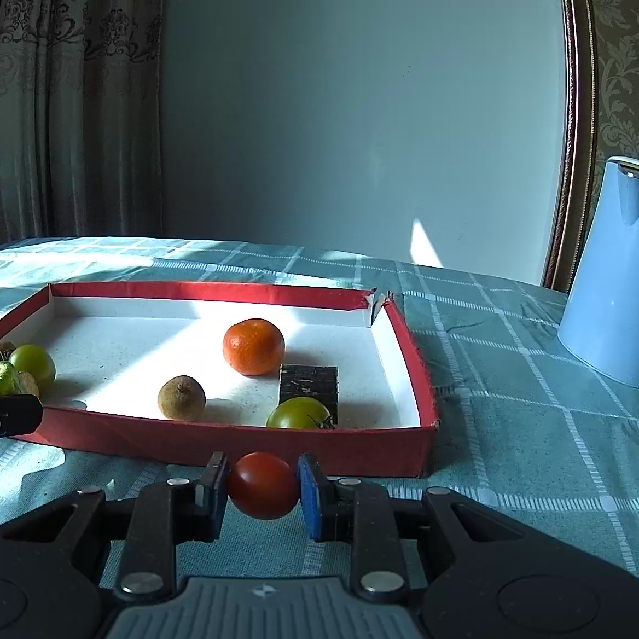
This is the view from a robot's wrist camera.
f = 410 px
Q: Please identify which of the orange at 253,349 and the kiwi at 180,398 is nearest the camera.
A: kiwi
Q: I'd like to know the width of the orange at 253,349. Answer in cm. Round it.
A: 4
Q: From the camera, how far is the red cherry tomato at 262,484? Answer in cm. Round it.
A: 12
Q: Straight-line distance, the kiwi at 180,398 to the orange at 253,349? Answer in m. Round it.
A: 0.07
